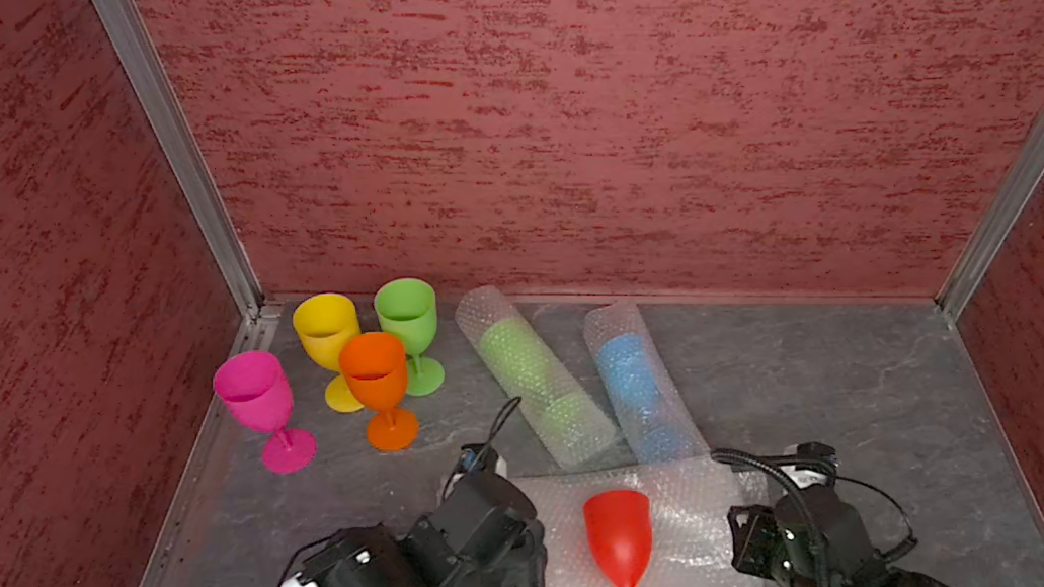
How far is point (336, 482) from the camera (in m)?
1.012
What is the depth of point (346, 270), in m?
1.222
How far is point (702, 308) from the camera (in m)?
1.230
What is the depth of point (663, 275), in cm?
121.5
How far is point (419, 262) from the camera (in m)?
1.202
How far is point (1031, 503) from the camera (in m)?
1.056
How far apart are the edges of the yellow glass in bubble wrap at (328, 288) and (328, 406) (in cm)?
19.6
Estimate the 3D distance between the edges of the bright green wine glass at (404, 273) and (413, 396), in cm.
20.2
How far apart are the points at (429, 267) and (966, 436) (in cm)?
86.4
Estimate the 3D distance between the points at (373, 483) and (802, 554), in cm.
60.4
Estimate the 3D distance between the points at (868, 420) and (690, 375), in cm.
27.0
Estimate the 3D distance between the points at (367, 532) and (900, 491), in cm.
77.8
